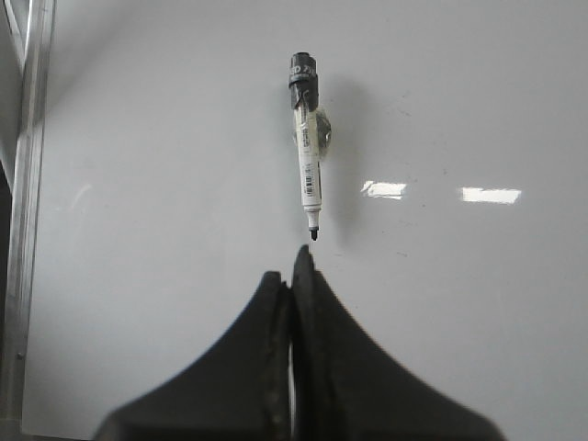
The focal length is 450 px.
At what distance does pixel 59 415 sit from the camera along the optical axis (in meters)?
0.360

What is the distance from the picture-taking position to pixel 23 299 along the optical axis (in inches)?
14.38

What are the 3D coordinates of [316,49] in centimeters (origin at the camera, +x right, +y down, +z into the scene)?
(1.8, -12.2, 36.5)

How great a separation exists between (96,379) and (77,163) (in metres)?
0.174

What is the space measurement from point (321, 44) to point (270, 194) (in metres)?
0.128

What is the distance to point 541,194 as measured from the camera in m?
0.336

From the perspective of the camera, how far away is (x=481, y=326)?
0.332 metres

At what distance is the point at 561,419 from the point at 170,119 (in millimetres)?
372

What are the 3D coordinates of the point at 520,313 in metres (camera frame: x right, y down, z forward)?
(0.164, 0.083, 0.330)

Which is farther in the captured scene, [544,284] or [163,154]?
[163,154]

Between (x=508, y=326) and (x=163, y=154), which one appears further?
(x=163, y=154)

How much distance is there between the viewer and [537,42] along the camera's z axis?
349 millimetres

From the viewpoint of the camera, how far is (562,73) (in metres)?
0.345

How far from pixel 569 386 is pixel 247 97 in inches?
12.71

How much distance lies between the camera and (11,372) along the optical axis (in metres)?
0.366

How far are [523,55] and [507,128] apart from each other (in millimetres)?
59

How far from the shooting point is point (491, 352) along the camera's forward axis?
0.331 meters

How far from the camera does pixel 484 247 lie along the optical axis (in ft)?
1.101

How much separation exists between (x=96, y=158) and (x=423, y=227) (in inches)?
10.48

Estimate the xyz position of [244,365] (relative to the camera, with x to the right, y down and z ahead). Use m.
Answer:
(-0.008, 0.027, 0.074)
